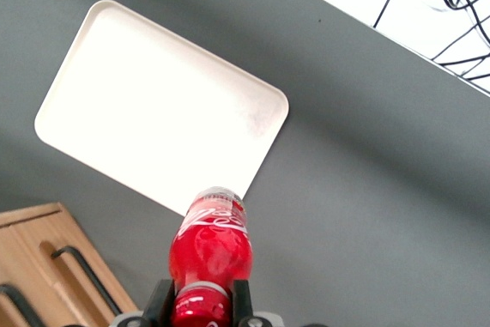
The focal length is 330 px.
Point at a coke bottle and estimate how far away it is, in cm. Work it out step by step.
Location: (210, 251)
Endpoints: (172, 276), (247, 278)
Apparent size = √((247 - 172)² + (278 - 276)²) = 75 px
True size ≈ 3.9 cm
Distance = focal length · true size / apparent size = 330 · 3.9 / 75 = 17.2 cm
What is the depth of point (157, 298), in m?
0.133
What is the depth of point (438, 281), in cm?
59.5
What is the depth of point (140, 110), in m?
0.571
